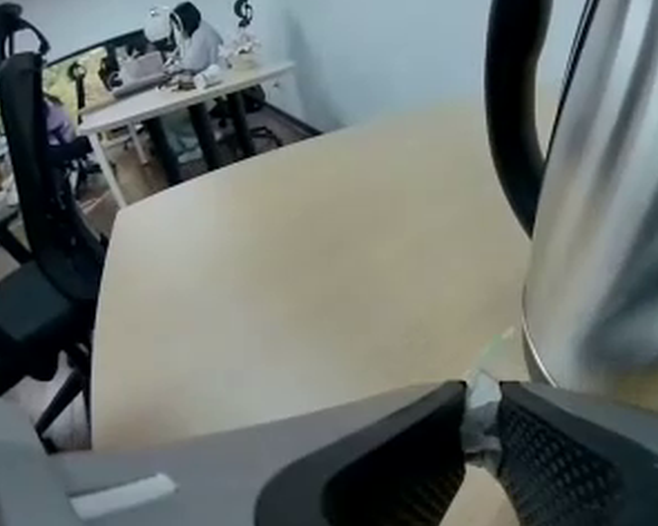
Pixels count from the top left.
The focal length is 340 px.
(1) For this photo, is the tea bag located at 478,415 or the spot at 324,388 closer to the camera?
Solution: The tea bag located at 478,415
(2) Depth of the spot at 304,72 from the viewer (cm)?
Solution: Approximately 251.7 cm
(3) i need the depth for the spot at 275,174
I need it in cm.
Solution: Approximately 39.3 cm
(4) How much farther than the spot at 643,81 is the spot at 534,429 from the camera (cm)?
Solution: Approximately 3.0 cm
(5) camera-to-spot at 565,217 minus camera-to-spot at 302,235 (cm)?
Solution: Approximately -18.6 cm
